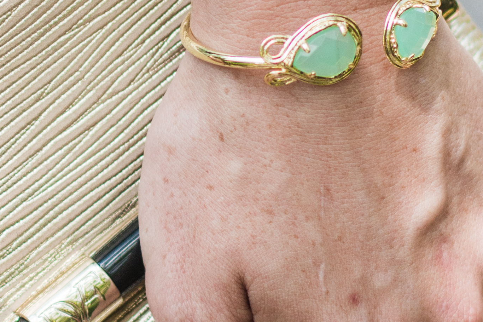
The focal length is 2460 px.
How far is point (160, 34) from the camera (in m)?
0.578
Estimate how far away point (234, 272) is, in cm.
53.5
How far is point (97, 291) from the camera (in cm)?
55.7
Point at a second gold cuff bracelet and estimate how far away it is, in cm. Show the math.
Location: (338, 40)
Edges: (187, 53), (455, 9)
Apparent size = √((455 − 187)² + (53 − 9)²) = 272 px
Real size ≈ 5.9 cm
Depth = focal length × real size ÷ apparent size = 2460 × 5.9 ÷ 272 = 53.4 cm
